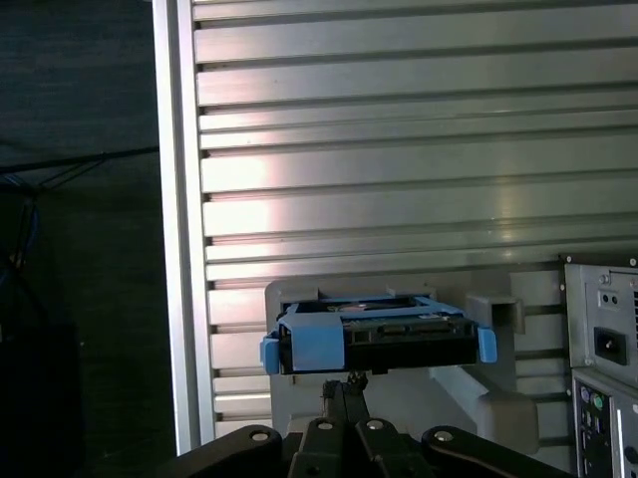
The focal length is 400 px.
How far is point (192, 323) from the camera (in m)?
0.361
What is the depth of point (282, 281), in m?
0.354
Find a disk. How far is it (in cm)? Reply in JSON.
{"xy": [374, 333], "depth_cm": 20.1}
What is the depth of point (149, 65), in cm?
121.6
